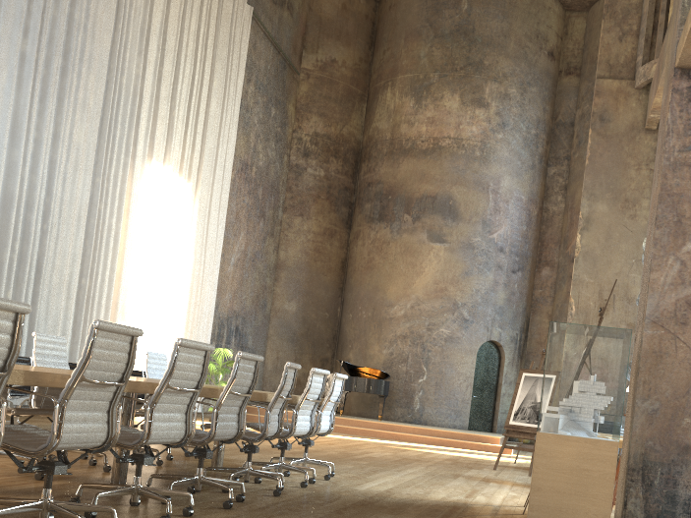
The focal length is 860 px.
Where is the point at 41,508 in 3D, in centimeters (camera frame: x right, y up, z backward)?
(-141, -115, -396)

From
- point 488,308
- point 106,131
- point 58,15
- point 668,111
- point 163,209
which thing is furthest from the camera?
point 488,308

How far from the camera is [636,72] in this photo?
14381 millimetres

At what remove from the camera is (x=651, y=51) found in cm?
1451

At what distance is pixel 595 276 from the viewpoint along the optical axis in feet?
45.8

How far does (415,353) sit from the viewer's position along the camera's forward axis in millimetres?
20916

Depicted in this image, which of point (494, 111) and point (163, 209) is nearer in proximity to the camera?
point (163, 209)

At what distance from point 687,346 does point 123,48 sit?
34.2ft

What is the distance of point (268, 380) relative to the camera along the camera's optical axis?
21977 millimetres

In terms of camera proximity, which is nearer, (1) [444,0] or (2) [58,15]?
(2) [58,15]

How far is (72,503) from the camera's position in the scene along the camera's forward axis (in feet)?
13.3

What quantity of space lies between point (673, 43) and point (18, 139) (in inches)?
322

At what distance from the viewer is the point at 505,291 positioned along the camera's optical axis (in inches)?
846

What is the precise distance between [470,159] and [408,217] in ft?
6.75

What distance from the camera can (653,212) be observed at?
7.45m

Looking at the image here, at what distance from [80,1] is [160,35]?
251cm

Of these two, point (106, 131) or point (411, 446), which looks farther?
point (411, 446)

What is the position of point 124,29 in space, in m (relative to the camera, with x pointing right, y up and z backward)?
(-3.38, 3.47, -14.20)

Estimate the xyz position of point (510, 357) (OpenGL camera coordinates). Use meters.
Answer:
(4.17, -2.45, -21.51)

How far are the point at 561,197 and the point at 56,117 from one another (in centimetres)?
1397

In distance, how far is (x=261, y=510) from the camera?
18.2 ft

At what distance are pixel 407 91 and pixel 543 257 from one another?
5.43 metres

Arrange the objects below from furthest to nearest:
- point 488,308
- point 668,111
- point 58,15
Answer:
1. point 488,308
2. point 58,15
3. point 668,111
